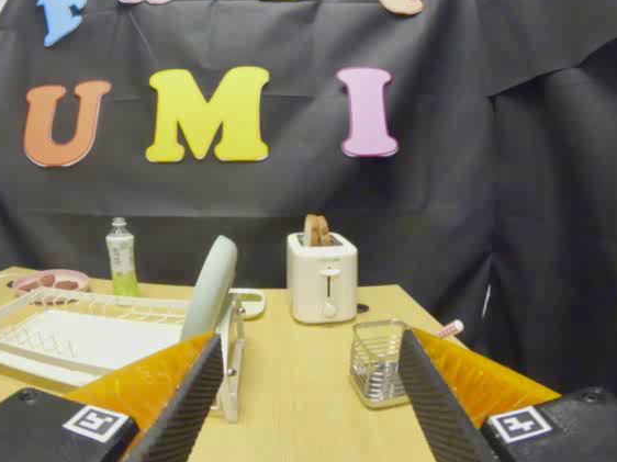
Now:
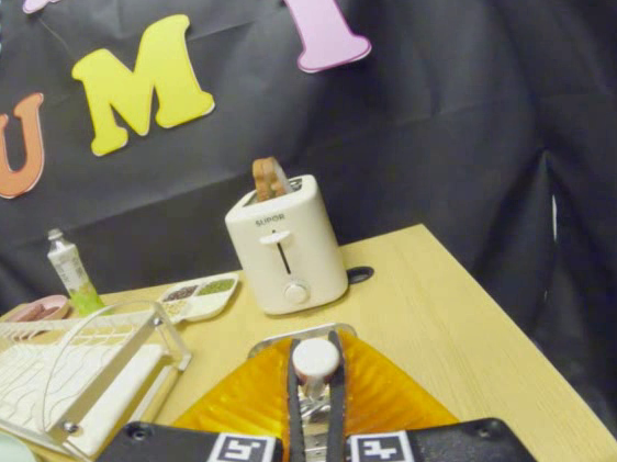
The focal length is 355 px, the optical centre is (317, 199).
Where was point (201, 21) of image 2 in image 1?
[277, 80]
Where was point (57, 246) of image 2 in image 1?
[119, 233]
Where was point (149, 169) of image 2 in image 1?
[190, 187]
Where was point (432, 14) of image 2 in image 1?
[447, 131]
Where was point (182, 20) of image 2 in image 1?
[263, 74]
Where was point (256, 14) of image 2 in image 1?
[321, 91]
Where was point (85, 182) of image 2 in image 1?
[125, 178]
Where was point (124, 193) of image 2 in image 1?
[163, 202]
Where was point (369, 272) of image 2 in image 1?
[365, 308]
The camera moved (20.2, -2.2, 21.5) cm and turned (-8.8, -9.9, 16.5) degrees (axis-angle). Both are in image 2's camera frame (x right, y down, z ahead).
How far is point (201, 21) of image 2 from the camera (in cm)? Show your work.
Match in image 1: (277, 80)
Lens distortion: too large to triangulate
Estimated depth ≈ 72.6 cm
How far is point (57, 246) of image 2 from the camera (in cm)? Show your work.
Match in image 1: (119, 233)
Lens distortion: too large to triangulate
Estimated depth ≈ 52.0 cm
